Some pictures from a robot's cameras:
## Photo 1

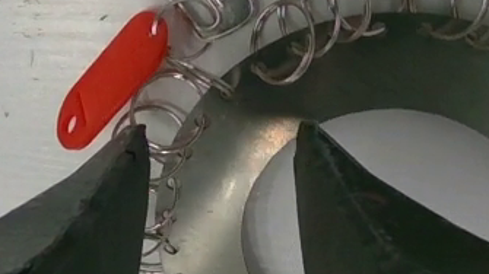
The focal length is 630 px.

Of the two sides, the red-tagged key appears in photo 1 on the left.
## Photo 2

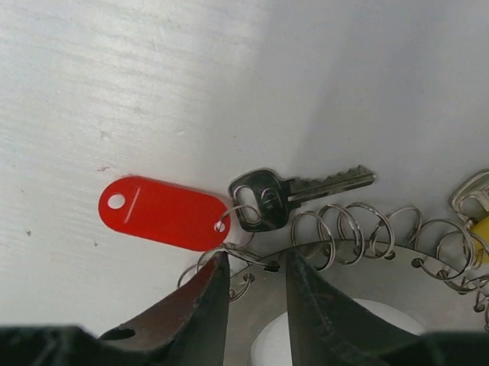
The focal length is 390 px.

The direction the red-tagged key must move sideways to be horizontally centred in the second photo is right.
